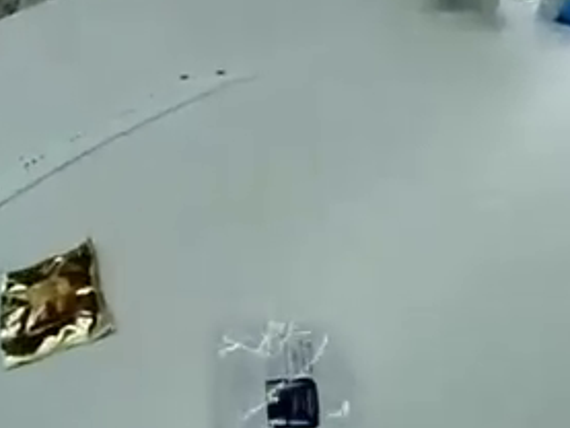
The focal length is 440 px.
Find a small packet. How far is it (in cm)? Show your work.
Position in the image: (282, 377)
Edges: (216, 389), (350, 384)
Apparent size = √((350 − 216)² + (389 − 384)²) = 134 px
True size ≈ 5.9 cm
Depth = focal length × true size ÷ apparent size = 440 × 5.9 ÷ 134 = 19.4 cm
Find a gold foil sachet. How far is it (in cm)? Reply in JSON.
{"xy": [50, 305], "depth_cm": 19.8}
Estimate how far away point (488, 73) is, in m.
0.450
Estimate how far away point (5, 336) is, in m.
0.182
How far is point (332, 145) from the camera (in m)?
0.307
